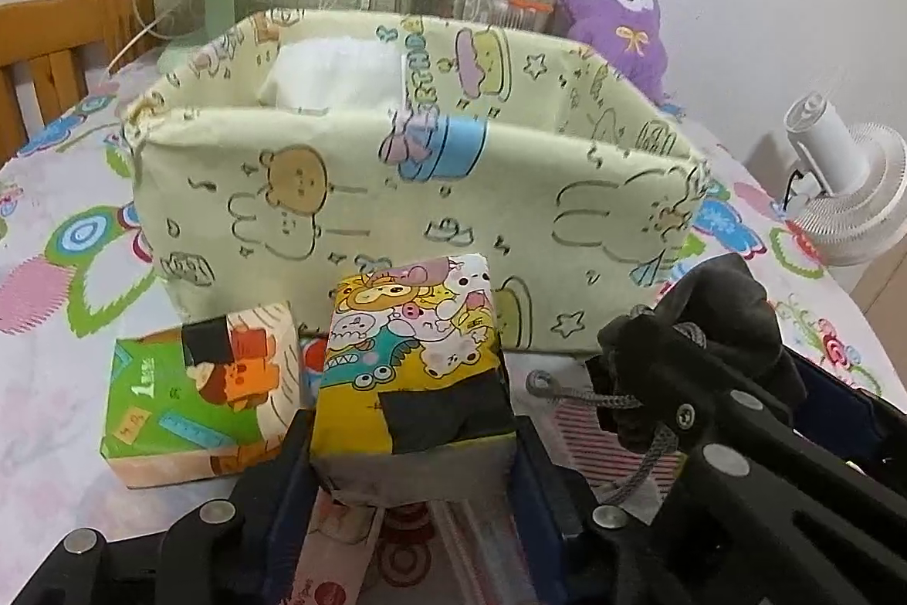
Between the claim that the purple plush @ column 607, row 6 is further left than the cartoon tissue pack @ column 414, row 410 and the claim that the cartoon tissue pack @ column 414, row 410 is further left than the purple plush @ column 607, row 6, which is correct, the second claim or the first claim?
the second claim
If the cartoon tissue pack @ column 414, row 410 were mistakenly moved to exactly where the purple plush @ column 607, row 6 is, would it shift to the left or right?
right
A curtain is lowered over the photo from its top edge. Which of the purple plush @ column 607, row 6 or the cartoon tissue pack @ column 414, row 410 gets covered first?
the purple plush
Of the cartoon tissue pack @ column 414, row 410 and the purple plush @ column 607, row 6, is the cartoon tissue pack @ column 414, row 410 the one that isn't nearer the camera?
no
